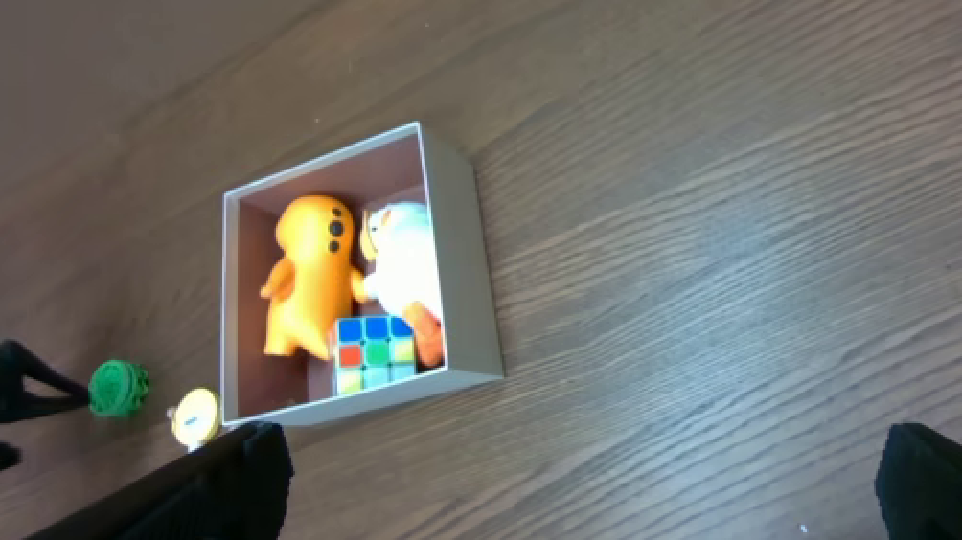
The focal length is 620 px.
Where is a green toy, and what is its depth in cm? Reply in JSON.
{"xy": [121, 378], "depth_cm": 59.4}
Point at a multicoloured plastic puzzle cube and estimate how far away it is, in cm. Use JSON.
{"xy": [372, 339], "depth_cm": 47.2}
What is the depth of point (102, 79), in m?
0.683
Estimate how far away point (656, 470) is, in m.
0.436
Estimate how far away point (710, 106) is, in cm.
49.9
